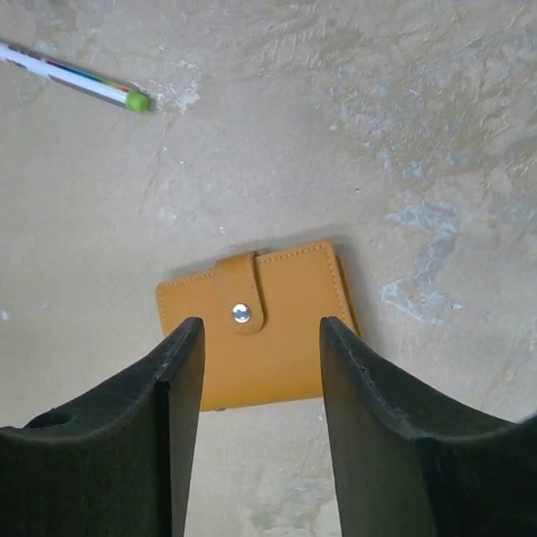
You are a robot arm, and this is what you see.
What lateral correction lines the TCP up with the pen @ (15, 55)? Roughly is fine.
In the left-right direction, the pen @ (15, 55) is displaced from the claw by 138 mm left.
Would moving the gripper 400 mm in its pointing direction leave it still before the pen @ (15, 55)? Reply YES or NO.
NO
